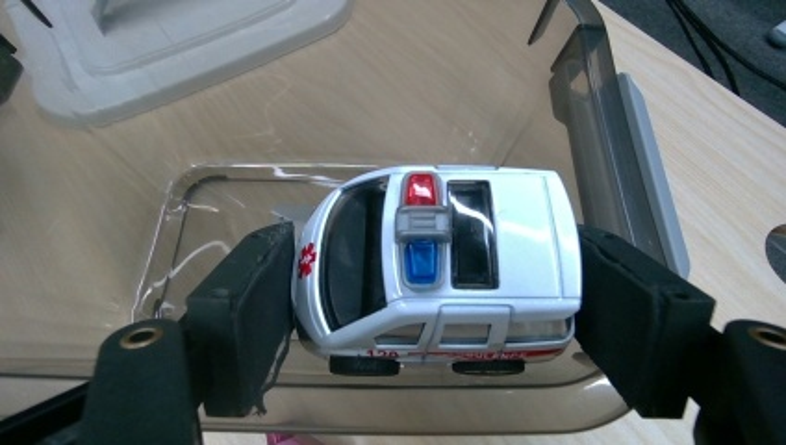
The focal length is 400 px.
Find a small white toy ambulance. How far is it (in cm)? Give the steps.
Pixel: (438, 279)
Opposite edges: (295, 272), (578, 268)
Span in pixels = √((578 − 295)² + (272 − 268)²) = 283 px
Physical span ≈ 5.8 cm
Depth = focal length × physical span ÷ span in pixels = 400 × 5.8 ÷ 283 = 8.2 cm
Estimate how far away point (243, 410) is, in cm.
6.7
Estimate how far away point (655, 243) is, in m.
0.107
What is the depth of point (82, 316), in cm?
22.5
